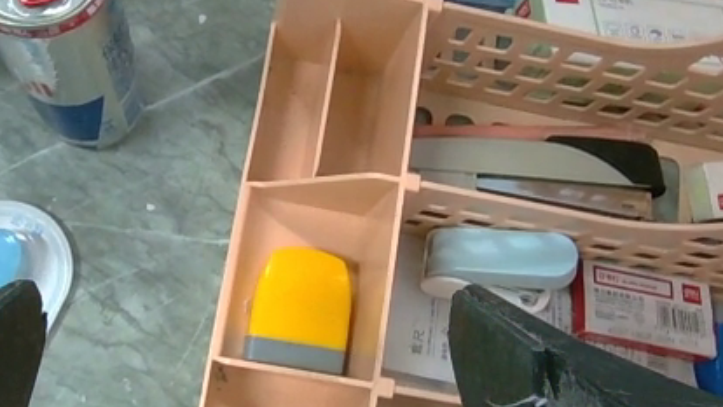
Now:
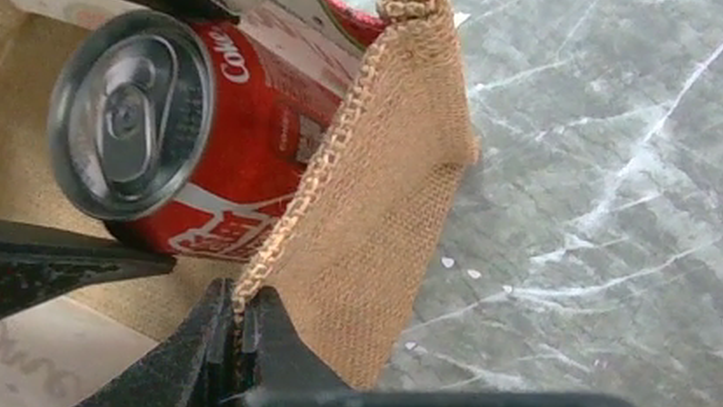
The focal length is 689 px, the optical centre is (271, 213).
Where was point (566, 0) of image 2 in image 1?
out of view
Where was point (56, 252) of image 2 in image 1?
moved
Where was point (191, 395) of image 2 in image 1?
on the gripper
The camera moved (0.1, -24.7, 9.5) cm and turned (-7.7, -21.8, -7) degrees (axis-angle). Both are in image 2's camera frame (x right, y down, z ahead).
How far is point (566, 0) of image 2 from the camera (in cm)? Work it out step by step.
In image 1: out of view, so can't triangulate
Depth ≈ 26.3 cm
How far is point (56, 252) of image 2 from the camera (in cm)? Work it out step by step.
In image 1: it moved, so can't triangulate
Depth ≈ 15.0 cm
